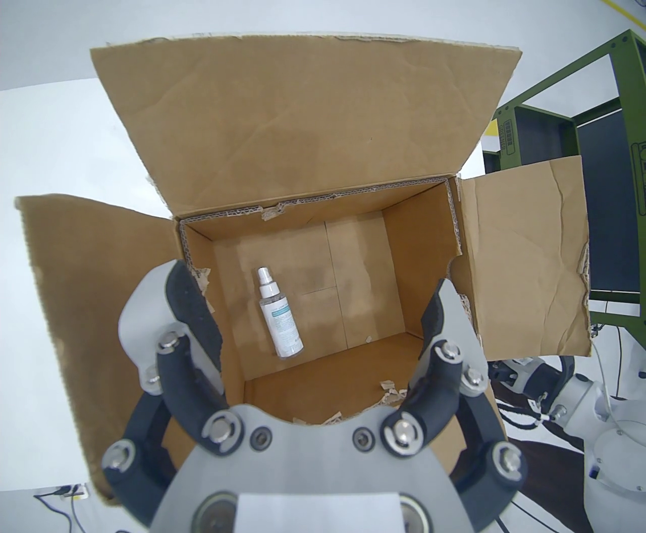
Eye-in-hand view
Is the spot at pixel (183, 131) in front of the box floor located at (279, 313), as seen from the camera? Return a boolean.
true
Compared to the spot at pixel (480, 414), how much farther from the lens is the spot at pixel (427, 23) in m?
That's about 1.094 meters.
Estimate how far from the lens the spot at pixel (114, 287) is. I need it in m.
Approximately 0.128 meters.
Please compare the spot at pixel (386, 357) and the spot at pixel (410, 164) and say which is nearer to the camera.
The spot at pixel (410, 164), I think.
What's the camera's distance to the spot at pixel (149, 298) in m?
0.088 meters or so.
